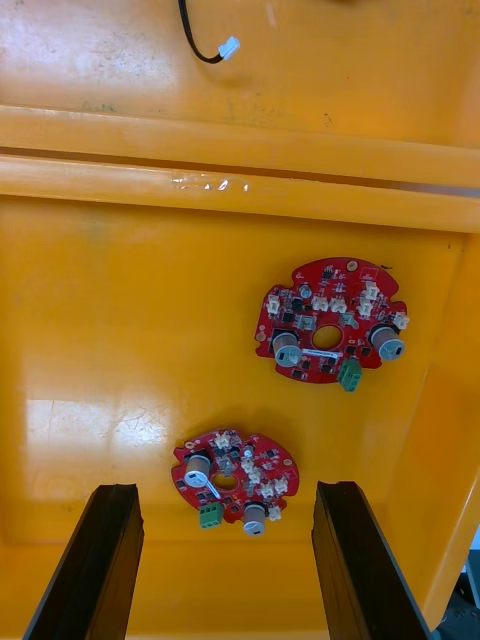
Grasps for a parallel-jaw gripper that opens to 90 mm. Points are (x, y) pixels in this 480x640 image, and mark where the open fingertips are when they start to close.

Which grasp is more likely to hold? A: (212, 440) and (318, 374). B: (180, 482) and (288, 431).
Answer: B

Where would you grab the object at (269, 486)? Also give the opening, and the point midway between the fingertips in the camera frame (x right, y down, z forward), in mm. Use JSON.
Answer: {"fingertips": [[186, 519], [296, 505]], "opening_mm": 86, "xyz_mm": [8, 156, 301]}

